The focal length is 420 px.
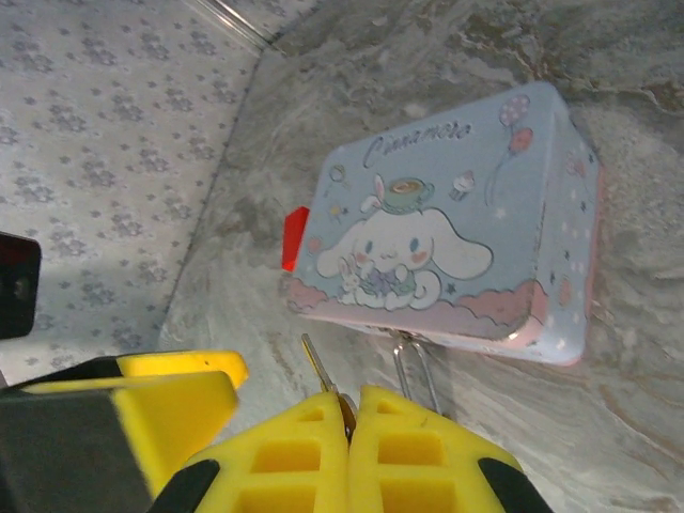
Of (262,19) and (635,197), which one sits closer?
(635,197)

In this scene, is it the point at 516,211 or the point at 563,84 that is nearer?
the point at 516,211

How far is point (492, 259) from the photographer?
0.19 metres

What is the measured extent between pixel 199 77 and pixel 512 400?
707mm

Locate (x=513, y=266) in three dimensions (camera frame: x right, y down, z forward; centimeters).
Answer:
(7.3, 0.5, 17.9)

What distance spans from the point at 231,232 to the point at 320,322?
0.26 metres

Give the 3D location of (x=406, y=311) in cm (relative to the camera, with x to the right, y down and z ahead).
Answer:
(3.2, 2.8, 21.3)

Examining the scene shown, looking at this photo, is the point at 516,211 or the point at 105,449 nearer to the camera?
the point at 105,449

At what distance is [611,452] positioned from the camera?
19.2 centimetres

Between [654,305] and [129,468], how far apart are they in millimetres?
231

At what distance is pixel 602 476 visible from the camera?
0.629 ft

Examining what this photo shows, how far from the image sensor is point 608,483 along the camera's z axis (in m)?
0.19

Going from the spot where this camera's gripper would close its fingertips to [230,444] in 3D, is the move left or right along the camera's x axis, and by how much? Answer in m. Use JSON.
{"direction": "left", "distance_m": 0.020}

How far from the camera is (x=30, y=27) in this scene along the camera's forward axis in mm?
565

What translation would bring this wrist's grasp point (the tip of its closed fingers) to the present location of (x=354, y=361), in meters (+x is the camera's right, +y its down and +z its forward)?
(0.007, 0.048, 0.236)

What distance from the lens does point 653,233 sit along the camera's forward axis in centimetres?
21.0

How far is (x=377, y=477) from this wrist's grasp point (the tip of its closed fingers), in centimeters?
3.5

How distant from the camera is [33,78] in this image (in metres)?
0.57

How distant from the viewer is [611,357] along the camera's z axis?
0.673 ft

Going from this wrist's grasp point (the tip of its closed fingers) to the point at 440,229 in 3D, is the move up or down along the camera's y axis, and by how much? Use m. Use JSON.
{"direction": "up", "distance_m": 0.049}

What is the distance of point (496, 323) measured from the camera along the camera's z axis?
175 millimetres

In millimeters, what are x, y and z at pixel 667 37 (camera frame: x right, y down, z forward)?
(186, -126, 239)

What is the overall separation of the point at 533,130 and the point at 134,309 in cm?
65.0

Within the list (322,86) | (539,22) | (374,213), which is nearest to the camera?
(374,213)

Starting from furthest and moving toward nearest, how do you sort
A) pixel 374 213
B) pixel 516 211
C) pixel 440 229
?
1. pixel 374 213
2. pixel 440 229
3. pixel 516 211

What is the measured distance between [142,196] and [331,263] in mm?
514

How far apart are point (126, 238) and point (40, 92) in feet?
0.76
